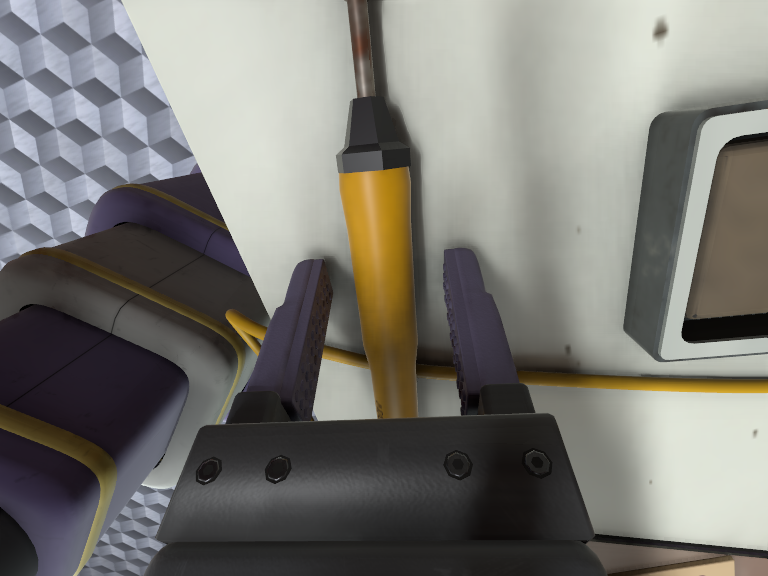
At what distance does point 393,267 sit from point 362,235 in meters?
0.013

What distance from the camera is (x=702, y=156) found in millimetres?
96

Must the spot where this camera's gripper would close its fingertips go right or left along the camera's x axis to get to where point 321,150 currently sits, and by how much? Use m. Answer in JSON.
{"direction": "left", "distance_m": 0.021}

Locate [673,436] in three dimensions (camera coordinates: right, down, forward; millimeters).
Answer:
(126, 65, 158)

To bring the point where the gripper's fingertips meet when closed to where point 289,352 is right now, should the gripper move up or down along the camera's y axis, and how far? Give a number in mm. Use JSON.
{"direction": "down", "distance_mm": 23}

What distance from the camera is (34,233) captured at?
0.957 m

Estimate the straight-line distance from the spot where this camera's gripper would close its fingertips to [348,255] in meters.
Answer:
0.015

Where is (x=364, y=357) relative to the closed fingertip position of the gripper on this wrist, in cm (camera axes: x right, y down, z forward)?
(-0.8, 3.4, 1.5)

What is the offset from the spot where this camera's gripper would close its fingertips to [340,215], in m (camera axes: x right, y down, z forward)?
(-0.016, -0.019, -0.003)

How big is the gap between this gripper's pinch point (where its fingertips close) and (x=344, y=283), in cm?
1.8

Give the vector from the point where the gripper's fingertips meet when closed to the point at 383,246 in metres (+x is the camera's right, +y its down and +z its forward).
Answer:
(-0.001, -0.006, -0.023)

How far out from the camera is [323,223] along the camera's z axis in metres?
0.129

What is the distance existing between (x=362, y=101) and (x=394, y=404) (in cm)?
9.8

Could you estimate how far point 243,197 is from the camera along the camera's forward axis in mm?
126

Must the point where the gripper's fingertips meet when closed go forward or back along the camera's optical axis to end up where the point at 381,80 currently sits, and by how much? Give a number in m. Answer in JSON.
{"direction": "back", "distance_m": 0.020}

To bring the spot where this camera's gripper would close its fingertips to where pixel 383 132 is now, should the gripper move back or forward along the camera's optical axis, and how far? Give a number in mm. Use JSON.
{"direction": "back", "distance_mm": 29}

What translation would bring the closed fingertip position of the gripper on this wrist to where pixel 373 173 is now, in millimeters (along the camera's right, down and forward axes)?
(-3, -26, -30)

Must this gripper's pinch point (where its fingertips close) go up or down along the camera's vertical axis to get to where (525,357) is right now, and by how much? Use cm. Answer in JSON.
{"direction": "down", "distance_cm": 3.4}

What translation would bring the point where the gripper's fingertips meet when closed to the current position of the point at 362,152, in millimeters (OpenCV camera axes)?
(-6, -31, -32)
